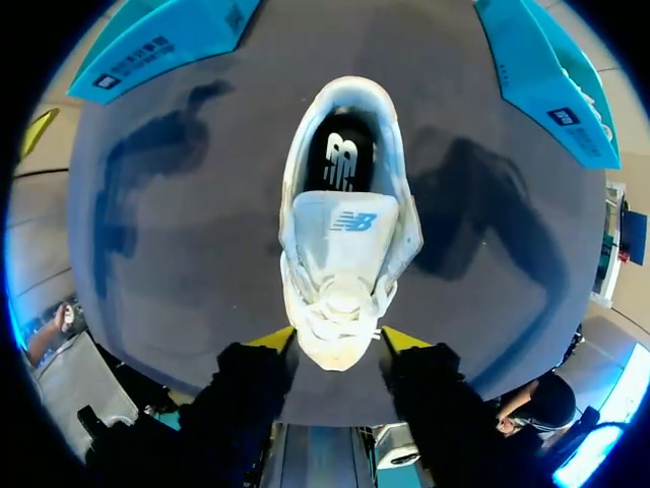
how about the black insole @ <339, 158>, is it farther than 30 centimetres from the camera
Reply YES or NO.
NO

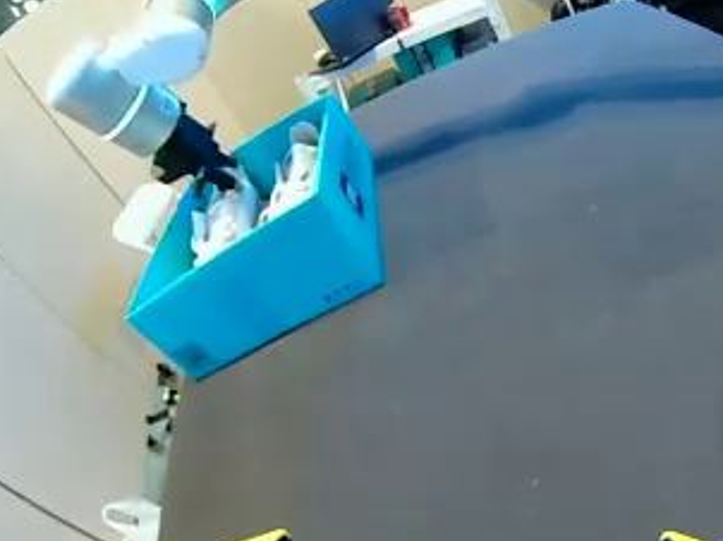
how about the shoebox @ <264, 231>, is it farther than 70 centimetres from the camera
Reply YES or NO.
NO

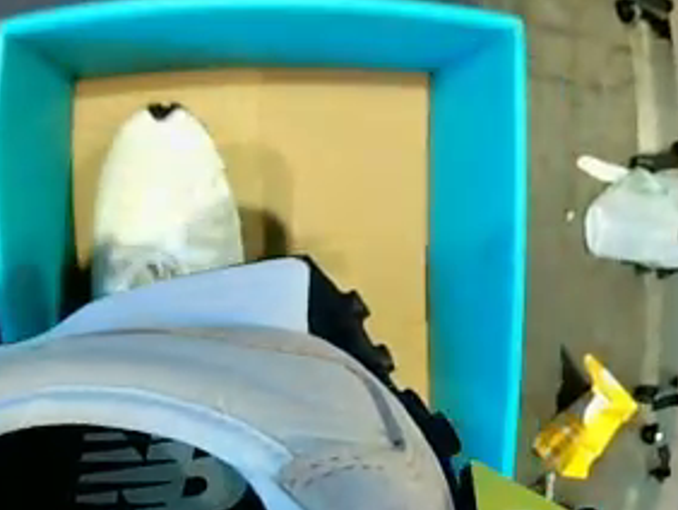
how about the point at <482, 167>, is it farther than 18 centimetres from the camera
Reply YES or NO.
YES

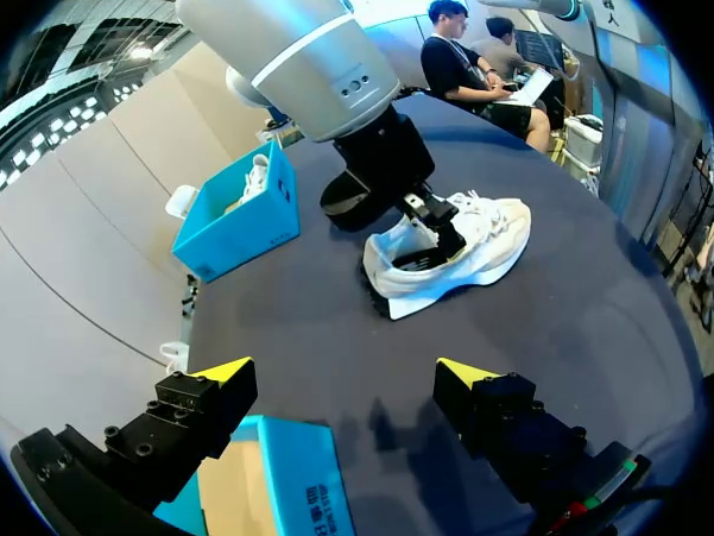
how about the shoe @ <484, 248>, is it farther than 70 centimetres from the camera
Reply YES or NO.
NO

